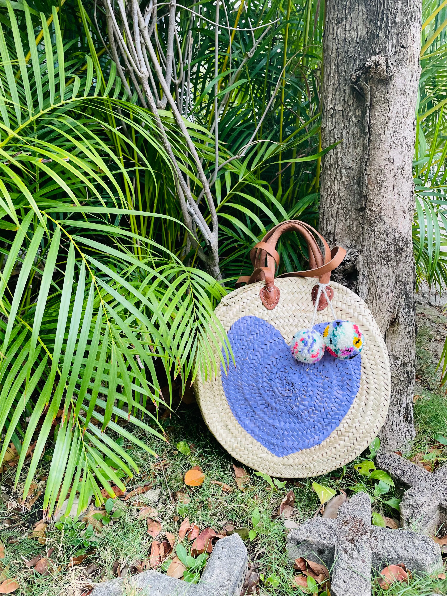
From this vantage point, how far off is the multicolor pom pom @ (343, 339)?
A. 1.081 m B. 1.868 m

A.

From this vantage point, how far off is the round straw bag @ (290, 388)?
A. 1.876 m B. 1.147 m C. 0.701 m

B.

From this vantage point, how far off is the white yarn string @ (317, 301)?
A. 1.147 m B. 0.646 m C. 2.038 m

A.

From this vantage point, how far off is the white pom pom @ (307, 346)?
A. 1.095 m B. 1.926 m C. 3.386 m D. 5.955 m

A.

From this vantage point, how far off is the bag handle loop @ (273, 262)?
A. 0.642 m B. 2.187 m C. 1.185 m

C.

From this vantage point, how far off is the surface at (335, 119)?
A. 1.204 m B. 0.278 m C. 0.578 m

A.

